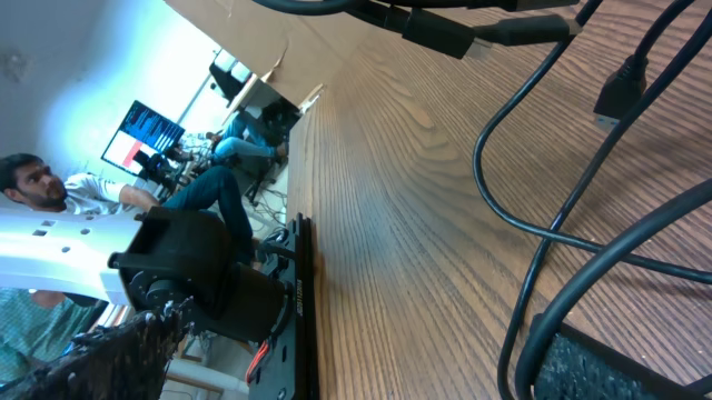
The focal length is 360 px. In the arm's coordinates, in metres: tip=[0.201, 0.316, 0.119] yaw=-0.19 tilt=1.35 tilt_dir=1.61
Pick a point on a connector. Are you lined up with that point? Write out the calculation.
Connector: at (622, 91)
Spot straight below the gripper: below the image
Offset right in the image ≈ 0.099 m
Offset up in the image ≈ 0.119 m
Image right, in the arm's axes = (cos(yaw), sin(yaw)) = (cos(-0.19), sin(-0.19)) = (0.982, -0.189)
Image up, in the arm's axes = (-sin(yaw), cos(yaw)) = (0.189, 0.982)
Move = offset right · image right + offset up · image up = 0.099 · (0.982, -0.189) + 0.119 · (0.189, 0.982) = (0.120, 0.098) m
Target = tip + move = (0.201, 0.316) + (0.120, 0.098) = (0.321, 0.414) m
Length of the move = √(0.120² + 0.098²) = 0.155 m
Lined up (within 0.02 m)? 0.155 ≥ 0.02, so no
